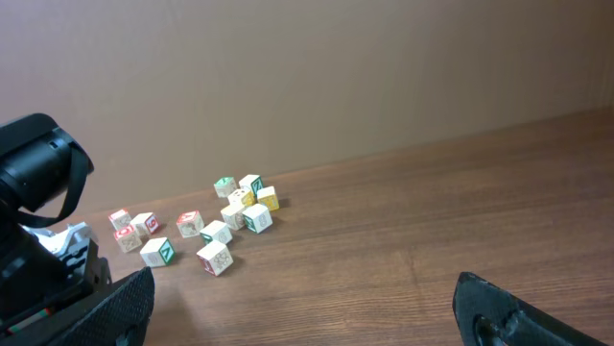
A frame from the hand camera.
- In the camera image, if the gripper moves a little to the left, is it moving toward or away from the ringed cube near (156, 251)?
(a) toward
(b) away from
- (a) toward
- Should a centred tool travel towards or away from the right side of the frame to grab the pale wooden figure-eight cube near (214, 254)?
(a) away from
(b) towards
- (a) away from
- Would the NumPy slice img[:, img.shape[1] // 2:] include the ringed cube near (156, 251)?
(a) yes
(b) no
- (b) no
